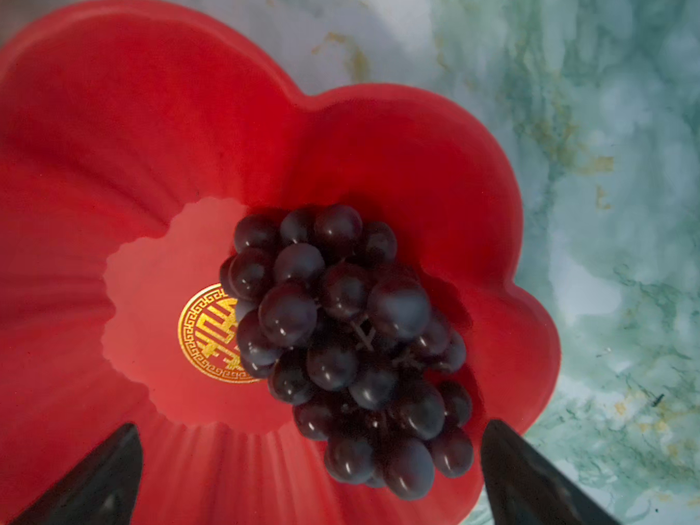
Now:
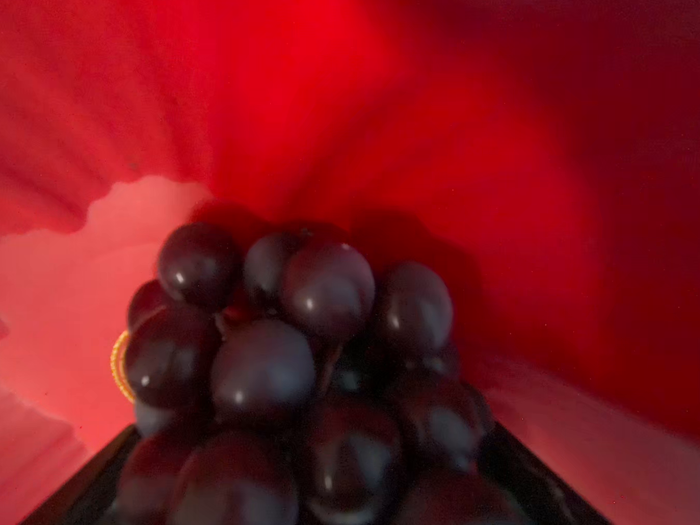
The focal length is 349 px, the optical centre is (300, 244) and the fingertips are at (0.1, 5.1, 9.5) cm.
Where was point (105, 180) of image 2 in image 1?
[181, 202]
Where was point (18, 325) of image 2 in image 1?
[122, 306]
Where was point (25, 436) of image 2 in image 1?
[118, 397]
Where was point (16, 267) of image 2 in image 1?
[126, 264]
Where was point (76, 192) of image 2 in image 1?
[165, 211]
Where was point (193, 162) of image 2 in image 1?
[230, 186]
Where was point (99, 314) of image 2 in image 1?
[172, 293]
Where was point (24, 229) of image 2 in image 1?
[134, 238]
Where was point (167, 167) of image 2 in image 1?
[215, 191]
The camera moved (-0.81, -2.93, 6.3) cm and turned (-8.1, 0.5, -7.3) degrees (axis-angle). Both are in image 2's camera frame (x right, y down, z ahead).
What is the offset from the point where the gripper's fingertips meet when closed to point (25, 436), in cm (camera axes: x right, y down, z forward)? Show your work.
Match in image 1: (118, 397)
Lens distortion: small
Corrected for the turn = (118, 397) rotated by (8.1, -0.5, 7.3) degrees = (108, 319)
Disparity in y = 319 - 436 = -117 px
Pixels from centre = 319 - 244 = 75 px
Depth = (focal length * move down - pixels from centre * move ahead) / disparity = (349 * (-2.93) - 75 * 6.3) / (-117) = (-1022.57 - 472.5) / (-117) = -1495.07 / (-117) = 12.8 cm
Right of the camera ~ -10.2 cm
Down from the camera ~ 6.7 cm
Offset = (right, down, depth) - fingertips = (-10.2, 6.7, 12.8) - (0.1, 5.1, 9.5) = (-10.3, 1.6, 3.3) cm
Between the fingers? no
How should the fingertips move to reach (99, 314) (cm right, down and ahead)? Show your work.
Match in image 1: (172, 293)
Lens distortion: small
Corrected for the turn = (172, 293) rotated by (8.1, -0.5, 7.3) degrees = (167, 227)
Disparity in y = 227 - 314 = -87 px
Pixels from centre = 227 - 244 = -17 px
Depth = (focal length * move down - pixels from centre * move ahead) / disparity = (349 * (-2.93) - (-17) * 6.3) / (-87) = (-1022.57 - (-107.1)) / (-87) = -915.47 / (-87) = 10.5 cm
Right of the camera = (x - centre x) * depth / focal length = (99 - 300) * 10.5 / 349 = -6.0 cm
Down from the camera = (y - centre y) * depth / focal length = (314 - 244) * 10.5 / 349 = 2.1 cm
Offset = (right, down, depth) - fingertips = (-6.0, 2.1, 10.5) - (0.1, 5.1, 9.5) = (-6.1, -3.0, 1.0) cm
Between the fingers? no
